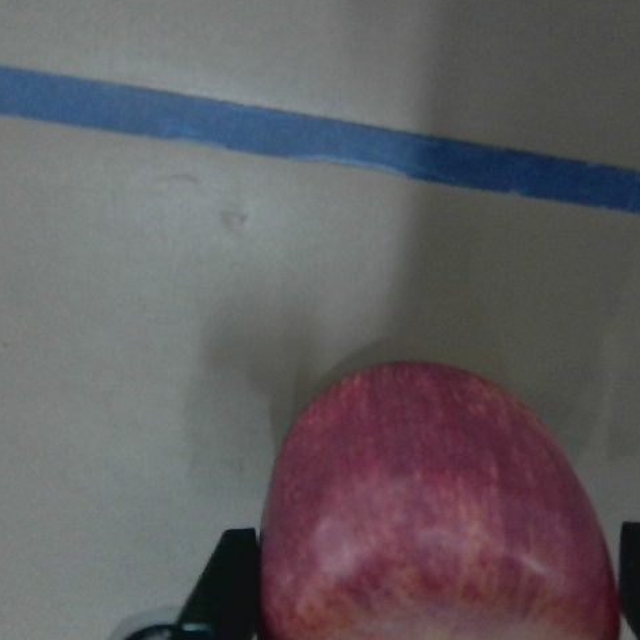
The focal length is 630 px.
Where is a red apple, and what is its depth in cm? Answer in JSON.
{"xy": [430, 514], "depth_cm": 12.0}
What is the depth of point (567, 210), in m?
0.149
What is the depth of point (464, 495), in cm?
12.2
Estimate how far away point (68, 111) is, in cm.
13.3
